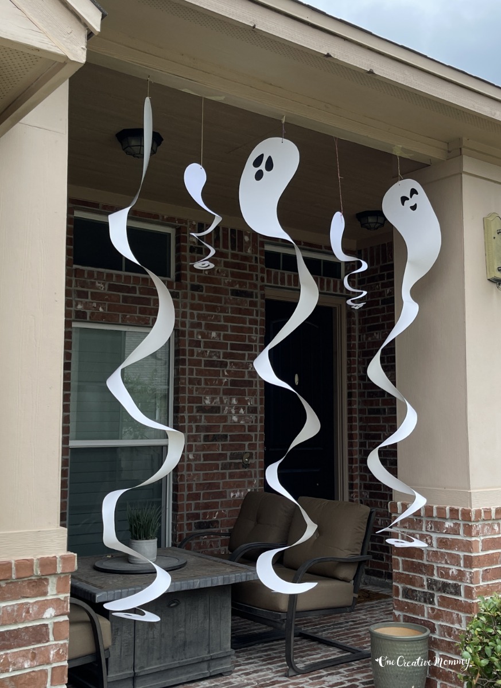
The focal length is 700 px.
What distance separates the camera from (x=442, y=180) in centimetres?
357

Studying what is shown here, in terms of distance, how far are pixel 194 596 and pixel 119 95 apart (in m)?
2.58

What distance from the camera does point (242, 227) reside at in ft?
18.4

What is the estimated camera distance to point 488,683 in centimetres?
272

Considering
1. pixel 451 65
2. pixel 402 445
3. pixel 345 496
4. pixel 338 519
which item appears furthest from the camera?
pixel 345 496

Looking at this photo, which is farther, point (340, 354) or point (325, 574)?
point (340, 354)

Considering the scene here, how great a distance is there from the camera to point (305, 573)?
4297 mm

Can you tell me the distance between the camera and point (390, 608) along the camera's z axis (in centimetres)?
509

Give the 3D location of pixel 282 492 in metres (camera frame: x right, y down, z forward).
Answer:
(0.12, 0.55, 2.62)

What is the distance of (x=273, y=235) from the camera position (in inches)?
107

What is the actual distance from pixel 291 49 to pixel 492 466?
213 centimetres

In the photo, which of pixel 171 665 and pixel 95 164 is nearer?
pixel 171 665

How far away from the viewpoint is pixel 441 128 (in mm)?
3381

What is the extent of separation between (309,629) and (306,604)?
84 cm

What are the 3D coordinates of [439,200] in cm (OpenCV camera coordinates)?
(96, -73, 357)

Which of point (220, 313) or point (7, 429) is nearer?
point (7, 429)

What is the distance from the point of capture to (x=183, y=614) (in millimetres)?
3635

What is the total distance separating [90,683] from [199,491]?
1958 mm

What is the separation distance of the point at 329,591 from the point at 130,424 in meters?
1.88

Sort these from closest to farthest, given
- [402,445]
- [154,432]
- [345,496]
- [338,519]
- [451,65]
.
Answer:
[451,65] → [402,445] → [338,519] → [154,432] → [345,496]

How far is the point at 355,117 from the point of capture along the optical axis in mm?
3246

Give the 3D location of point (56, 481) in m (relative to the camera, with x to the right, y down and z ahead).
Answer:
(-0.60, 0.43, 2.18)

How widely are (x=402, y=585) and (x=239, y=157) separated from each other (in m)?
2.64
